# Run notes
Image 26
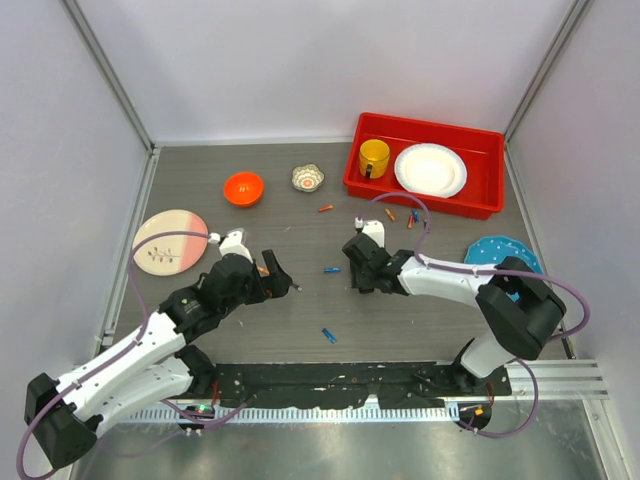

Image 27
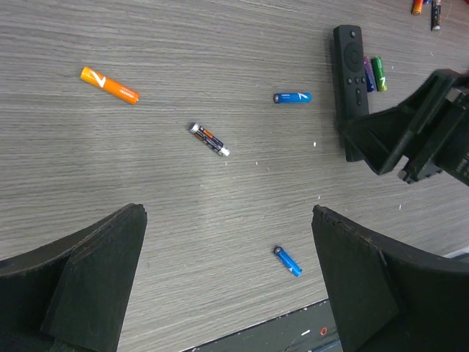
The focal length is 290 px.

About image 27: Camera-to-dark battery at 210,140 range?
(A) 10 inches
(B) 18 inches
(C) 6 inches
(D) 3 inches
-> A
